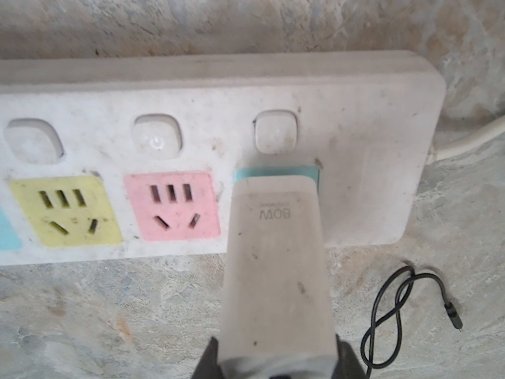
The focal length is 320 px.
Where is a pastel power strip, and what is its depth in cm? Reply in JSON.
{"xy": [19, 161], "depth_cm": 11.5}
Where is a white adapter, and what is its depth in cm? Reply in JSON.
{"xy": [275, 316], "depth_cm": 8.6}
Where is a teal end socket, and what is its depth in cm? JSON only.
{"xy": [279, 171], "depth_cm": 12.4}
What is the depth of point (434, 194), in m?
0.182
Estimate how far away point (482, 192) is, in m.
0.184
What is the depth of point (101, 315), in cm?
22.0
